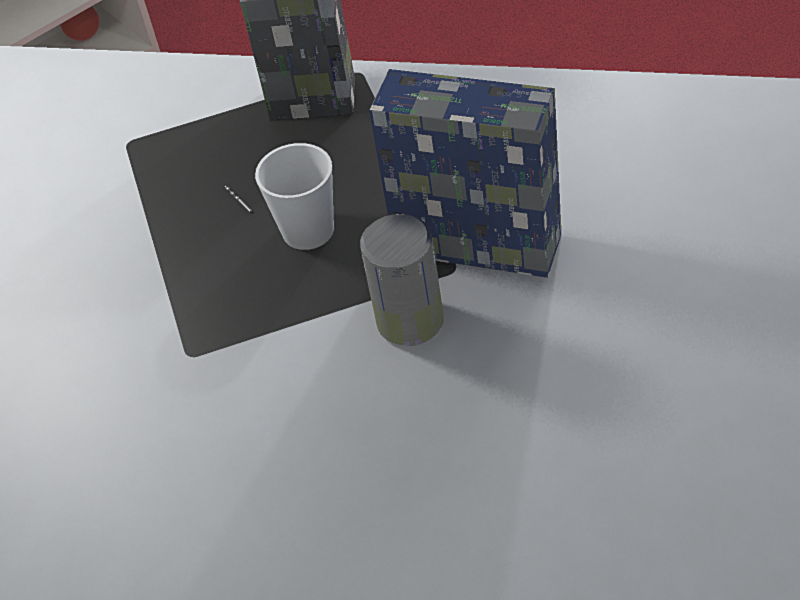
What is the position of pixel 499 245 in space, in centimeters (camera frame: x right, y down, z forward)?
(9.7, -5.3, 138.4)

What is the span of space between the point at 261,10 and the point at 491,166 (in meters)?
0.343

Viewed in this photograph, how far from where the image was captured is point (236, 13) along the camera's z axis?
3173mm

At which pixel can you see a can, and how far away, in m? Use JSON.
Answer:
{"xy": [402, 279], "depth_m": 1.287}

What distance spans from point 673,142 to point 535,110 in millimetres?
288

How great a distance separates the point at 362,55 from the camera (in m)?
3.026

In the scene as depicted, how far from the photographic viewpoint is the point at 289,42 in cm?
151.5

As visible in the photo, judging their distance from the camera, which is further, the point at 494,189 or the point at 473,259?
the point at 473,259

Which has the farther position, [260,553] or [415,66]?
[415,66]

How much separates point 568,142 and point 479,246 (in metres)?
0.201

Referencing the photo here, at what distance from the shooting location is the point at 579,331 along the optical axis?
135.2cm

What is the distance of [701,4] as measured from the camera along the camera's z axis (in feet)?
9.850

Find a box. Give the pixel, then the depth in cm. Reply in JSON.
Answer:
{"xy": [472, 167], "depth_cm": 131.2}

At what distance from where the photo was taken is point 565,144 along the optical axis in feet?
4.989

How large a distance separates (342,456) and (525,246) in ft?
0.898

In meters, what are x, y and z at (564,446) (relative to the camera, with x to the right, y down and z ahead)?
(0.147, 0.131, 1.269)

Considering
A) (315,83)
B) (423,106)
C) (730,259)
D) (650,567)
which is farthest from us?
(315,83)

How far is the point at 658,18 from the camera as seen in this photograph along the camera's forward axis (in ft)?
9.807

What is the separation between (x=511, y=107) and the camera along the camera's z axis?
1.276 m
